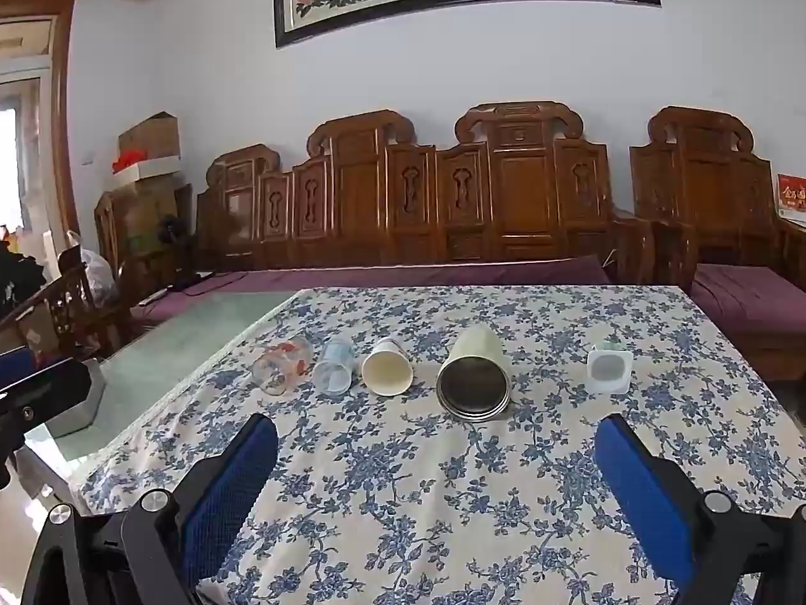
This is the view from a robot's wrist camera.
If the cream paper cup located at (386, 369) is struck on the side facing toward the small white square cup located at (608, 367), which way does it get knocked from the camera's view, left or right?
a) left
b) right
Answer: a
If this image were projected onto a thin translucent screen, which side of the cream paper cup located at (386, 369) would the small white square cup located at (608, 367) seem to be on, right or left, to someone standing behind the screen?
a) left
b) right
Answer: a
